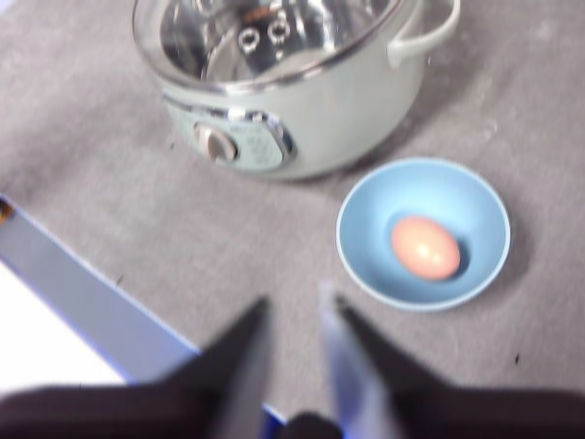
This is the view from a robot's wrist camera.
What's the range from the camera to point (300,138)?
34 cm

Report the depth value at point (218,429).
7 cm

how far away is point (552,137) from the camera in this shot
38 cm

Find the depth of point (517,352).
31 cm

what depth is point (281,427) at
32 cm

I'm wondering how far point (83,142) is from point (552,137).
50 cm

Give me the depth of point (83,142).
52 cm

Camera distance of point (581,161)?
36 cm

